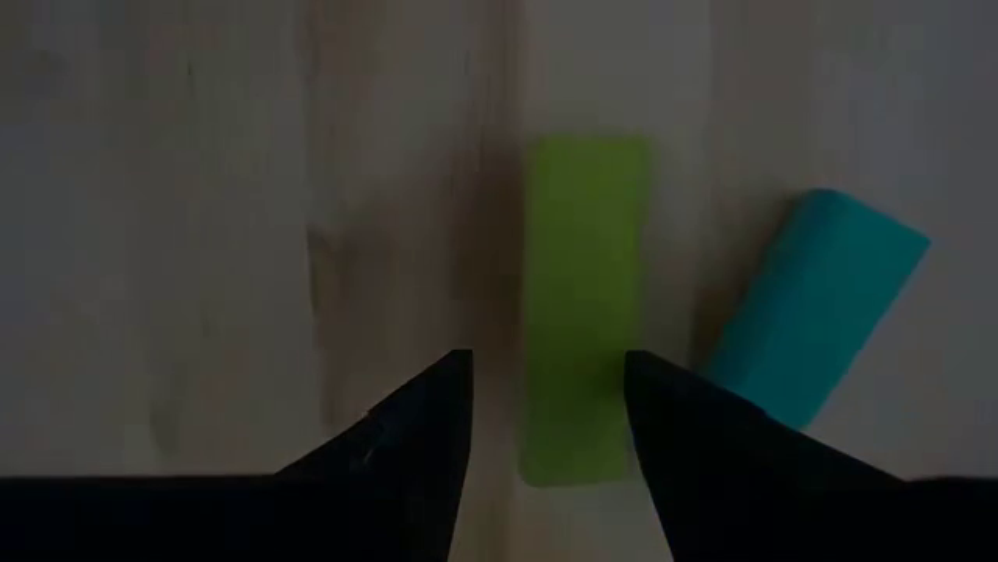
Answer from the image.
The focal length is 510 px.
True or false: from the camera, it is false that the yellow-green block at pixel [585, 305] is left of the cyan block at pixel [811, 327]?
a. true b. false
Answer: b
When pixel columns are numbered from the left, which object has the smaller column index, the cyan block at pixel [811, 327] or the yellow-green block at pixel [585, 305]?
a. the cyan block b. the yellow-green block
Answer: b
